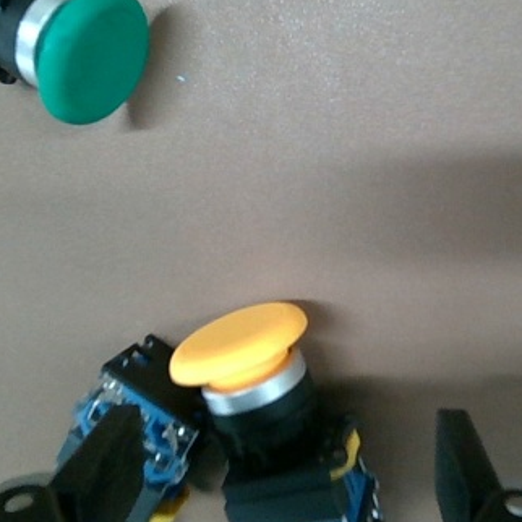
Aiming the tool tip at the orange-yellow-capped button without moving forward requires 13 mm left and 24 mm up.
